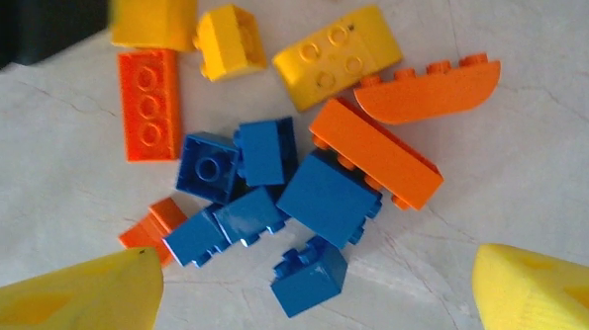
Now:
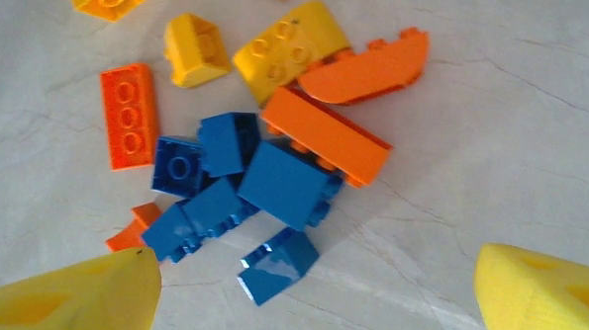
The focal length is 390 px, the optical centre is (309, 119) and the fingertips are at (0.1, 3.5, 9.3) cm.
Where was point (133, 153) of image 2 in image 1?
[152, 146]
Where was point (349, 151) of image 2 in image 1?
[401, 173]
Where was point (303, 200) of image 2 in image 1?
[347, 218]
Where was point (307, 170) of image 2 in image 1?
[354, 188]
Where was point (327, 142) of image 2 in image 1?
[378, 162]
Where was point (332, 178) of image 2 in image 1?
[377, 197]
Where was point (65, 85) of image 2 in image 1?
[70, 60]
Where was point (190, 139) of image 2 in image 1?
[222, 140]
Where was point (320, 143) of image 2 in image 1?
[370, 163]
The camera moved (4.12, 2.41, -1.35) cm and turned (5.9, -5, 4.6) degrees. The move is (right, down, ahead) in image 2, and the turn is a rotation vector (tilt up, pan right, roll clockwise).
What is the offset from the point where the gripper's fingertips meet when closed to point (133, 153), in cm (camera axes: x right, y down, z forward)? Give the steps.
Match in image 1: (152, 146)
Lens distortion: small
Without the rotation = (152, 146) rotated by (-5.9, 5, -4.6) degrees = (193, 196)
Shift in x = 193 - 133 = 60 px
Pixels from centre = 193 - 309 = -116 px
Depth = (focal length · move right - pixels from centre · move ahead) / shift = (390 · 4.12 - (-116) · (-1.35)) / 60 = (1606.8 - 156.6) / 60 = 1450.2 / 60 = 24.2 cm
Right of the camera = (x - centre x) · depth / focal length = (133 - 309) · 24.2 / 390 = -10.9 cm
Down from the camera = (y - centre y) · depth / focal length = (153 - 119) · 24.2 / 390 = 2.1 cm
Offset = (right, down, depth) - fingertips = (-10.9, 2.1, 24.2) - (0.1, 3.5, 9.3) = (-11.0, -1.4, 14.9) cm
Between the fingers? no
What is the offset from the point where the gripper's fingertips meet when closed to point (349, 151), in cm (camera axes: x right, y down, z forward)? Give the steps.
Match in image 1: (401, 173)
Lens distortion: small
Without the rotation = (401, 173) rotated by (-5.9, 5, -4.6) degrees = (446, 207)
Shift in x = 446 - 349 = 97 px
Pixels from centre = 446 - 309 = 137 px
Depth = (focal length · move right - pixels from centre · move ahead) / shift = (390 · 4.12 - 137 · (-1.35)) / 97 = (1606.8 - (-184.95)) / 97 = 1791.75 / 97 = 18.5 cm
Right of the camera = (x - centre x) · depth / focal length = (349 - 309) · 18.5 / 390 = 1.9 cm
Down from the camera = (y - centre y) · depth / focal length = (151 - 119) · 18.5 / 390 = 1.5 cm
Offset = (right, down, depth) - fingertips = (1.9, 1.5, 18.5) - (0.1, 3.5, 9.3) = (1.8, -2.0, 9.2) cm
Between the fingers? no
